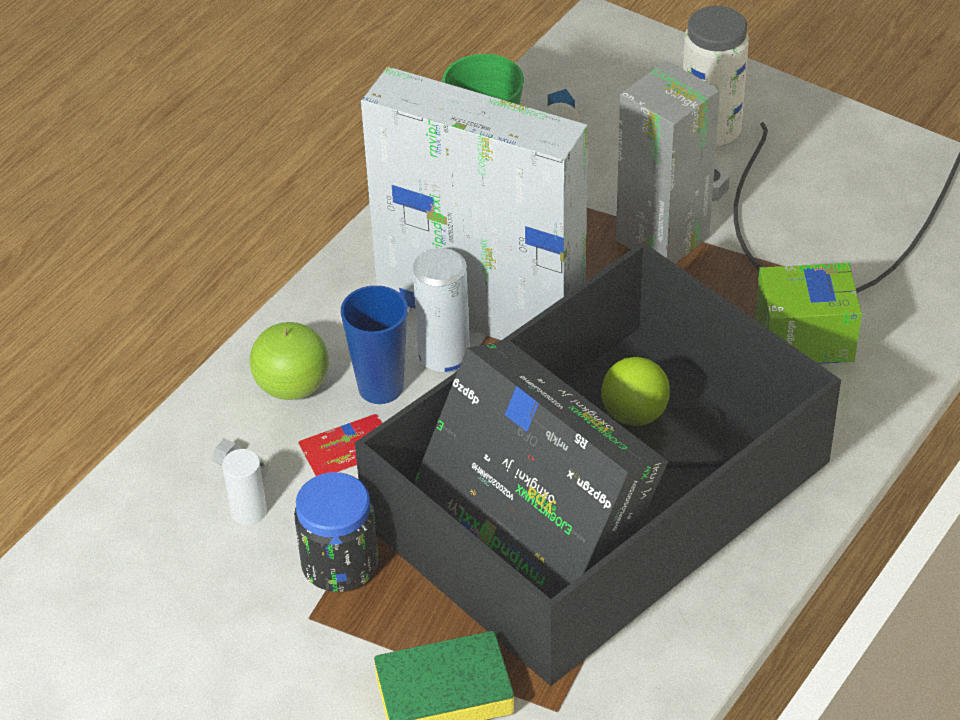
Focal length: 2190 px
Operator: What's the depth to the sponge at x=446, y=680?
Robot: That's 194 centimeters.
Operator: Is the box at x=812, y=309 out past 100 centimeters from the camera?
Robot: Yes.
Operator: Roughly how far is the point at x=814, y=373 from the sponge at x=446, y=680 in the actual scene?
Robot: I get 46 centimeters.
Operator: what depth is the cylinder at x=244, y=486 at
Robot: Around 207 centimeters.
Operator: Next, the distance between the box at x=812, y=309 and the point at x=19, y=634.
Robot: Around 83 centimeters.
Operator: Depth to the can at x=441, y=308, please.
Robot: Estimated at 217 centimeters.
Operator: What's the range from the camera to the point at x=691, y=439?
Robot: The point at x=691, y=439 sits about 215 centimeters away.
Operator: Is the distance from the camera to the point at x=191, y=290 greater than the distance to the point at x=290, y=360?
Robot: Yes.
